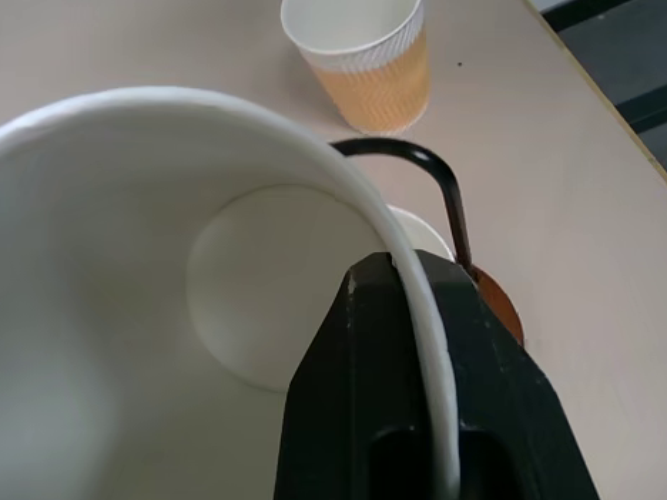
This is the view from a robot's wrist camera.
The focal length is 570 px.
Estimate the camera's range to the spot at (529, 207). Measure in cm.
30.0cm.
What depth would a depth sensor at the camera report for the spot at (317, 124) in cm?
35.4cm.
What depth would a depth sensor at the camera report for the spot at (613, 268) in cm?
27.8cm.
